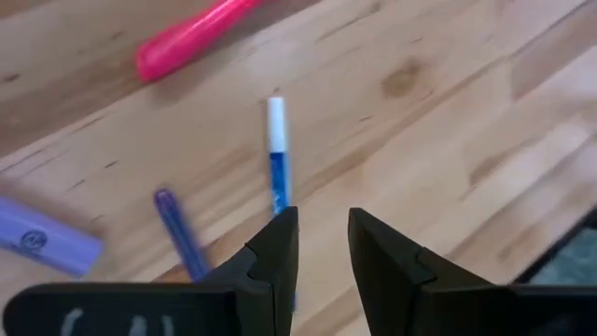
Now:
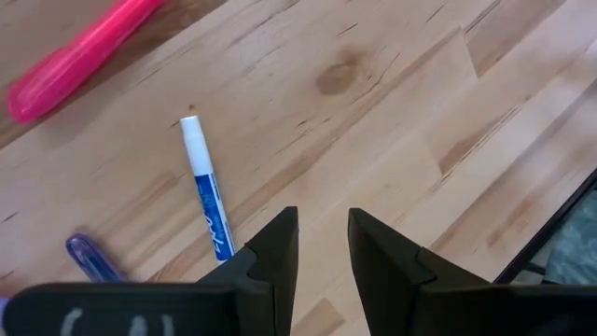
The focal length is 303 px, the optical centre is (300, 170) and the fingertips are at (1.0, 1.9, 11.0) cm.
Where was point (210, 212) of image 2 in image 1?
[277, 187]
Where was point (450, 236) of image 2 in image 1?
[469, 244]
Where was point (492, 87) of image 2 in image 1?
[524, 112]
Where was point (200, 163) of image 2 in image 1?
[276, 141]
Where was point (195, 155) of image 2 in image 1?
[273, 133]
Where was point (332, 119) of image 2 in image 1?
[389, 119]
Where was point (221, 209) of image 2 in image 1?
[288, 186]
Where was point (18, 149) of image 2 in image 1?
[131, 102]
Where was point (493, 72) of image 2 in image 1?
[527, 99]
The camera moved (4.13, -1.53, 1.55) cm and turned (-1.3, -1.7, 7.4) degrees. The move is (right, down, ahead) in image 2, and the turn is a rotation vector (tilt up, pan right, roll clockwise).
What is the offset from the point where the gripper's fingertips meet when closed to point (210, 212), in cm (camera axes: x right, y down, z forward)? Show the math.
Match in image 1: (277, 187)
Lens distortion: small
Corrected for the turn = (277, 187) rotated by (1.3, 1.7, -7.4) degrees = (288, 182)
Shift in x = 288 - 210 = 78 px
Pixels from centre = 288 - 300 = -12 px
Depth = (focal length * move right - pixels from centre * move ahead) / shift = (303 * 4.13 - (-12) * 1.55) / 78 = (1251.39 - (-18.6)) / 78 = 1269.99 / 78 = 16.3 cm
Right of the camera = (x - centre x) * depth / focal length = (210 - 300) * 16.3 / 303 = -4.8 cm
Down from the camera = (y - centre y) * depth / focal length = (212 - 170) * 16.3 / 303 = 2.3 cm
From the fingertips = (right, down, depth) - fingertips = (-4.8, 2.3, 16.3) - (1.0, 1.9, 11.0) = (-5.8, 0.4, 5.3) cm
Between the fingers? no
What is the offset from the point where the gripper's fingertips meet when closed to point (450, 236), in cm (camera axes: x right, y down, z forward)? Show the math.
Match in image 1: (469, 244)
Lens distortion: small
Corrected for the turn = (469, 244) rotated by (1.3, 1.7, -7.4) degrees = (488, 215)
Shift in x = 488 - 450 = 38 px
Pixels from centre = 488 - 300 = 188 px
Depth = (focal length * move right - pixels from centre * move ahead) / shift = (303 * 4.13 - 188 * 1.55) / 38 = (1251.39 - 291.4) / 38 = 959.99 / 38 = 25.3 cm
Right of the camera = (x - centre x) * depth / focal length = (450 - 300) * 25.3 / 303 = 12.5 cm
Down from the camera = (y - centre y) * depth / focal length = (236 - 170) * 25.3 / 303 = 5.5 cm
From the fingertips = (right, down, depth) - fingertips = (12.5, 5.5, 25.3) - (1.0, 1.9, 11.0) = (11.5, 3.6, 14.3) cm
Between the fingers? no
